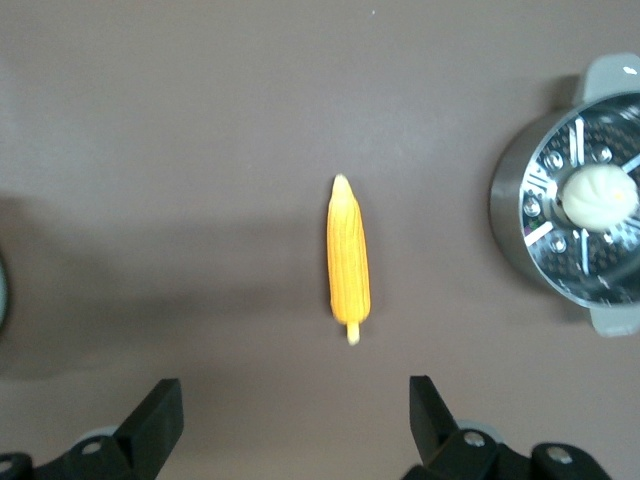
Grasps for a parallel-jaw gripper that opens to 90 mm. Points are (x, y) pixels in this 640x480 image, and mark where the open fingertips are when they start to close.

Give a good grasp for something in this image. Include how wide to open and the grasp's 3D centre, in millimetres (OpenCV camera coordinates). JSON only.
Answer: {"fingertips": [[319, 261], [373, 257]], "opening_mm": 68, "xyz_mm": [30, 22, 489]}

